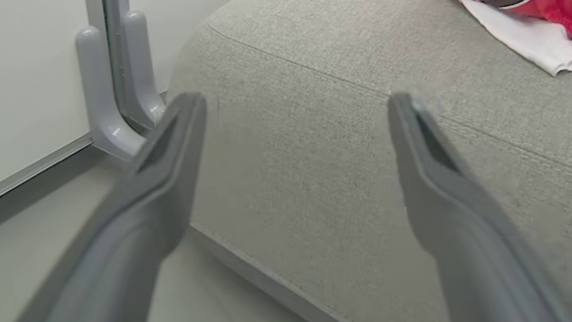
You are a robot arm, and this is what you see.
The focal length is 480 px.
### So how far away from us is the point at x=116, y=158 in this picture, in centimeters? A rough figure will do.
The depth is 81 cm.

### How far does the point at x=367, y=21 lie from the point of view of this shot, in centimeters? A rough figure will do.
Close to 41 cm.

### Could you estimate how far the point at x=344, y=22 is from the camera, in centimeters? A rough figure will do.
Approximately 41 cm.

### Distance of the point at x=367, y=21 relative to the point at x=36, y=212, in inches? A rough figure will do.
Roughly 22 in.

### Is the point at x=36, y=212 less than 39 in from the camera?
Yes.

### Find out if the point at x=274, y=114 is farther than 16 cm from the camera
Yes.

